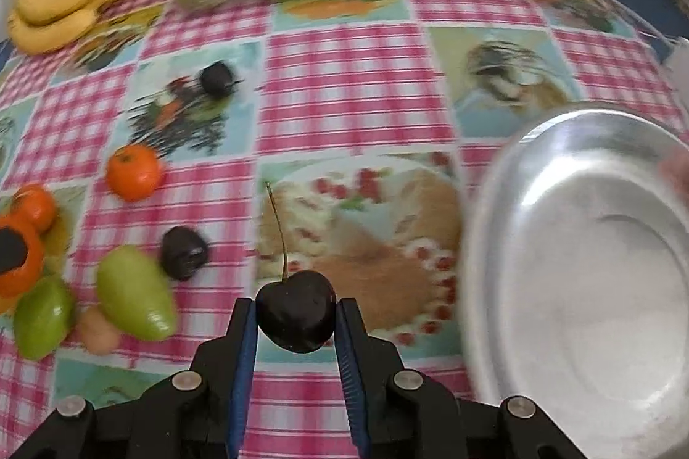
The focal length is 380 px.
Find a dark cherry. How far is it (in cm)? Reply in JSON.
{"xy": [294, 310], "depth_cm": 11.9}
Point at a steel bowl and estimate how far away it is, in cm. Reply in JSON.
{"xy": [613, 282], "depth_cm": 15.1}
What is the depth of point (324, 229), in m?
0.20
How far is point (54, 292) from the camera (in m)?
0.18
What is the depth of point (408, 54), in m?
0.25
